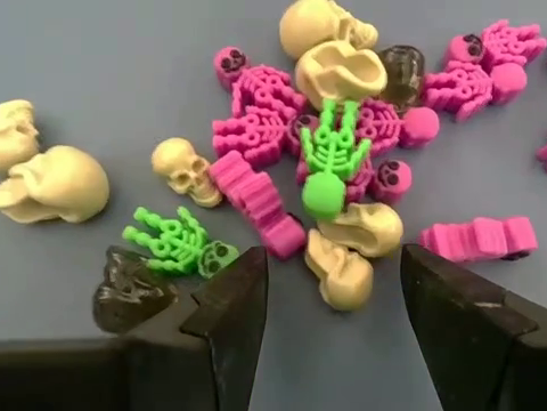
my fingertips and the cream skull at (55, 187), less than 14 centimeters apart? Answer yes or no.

Yes.

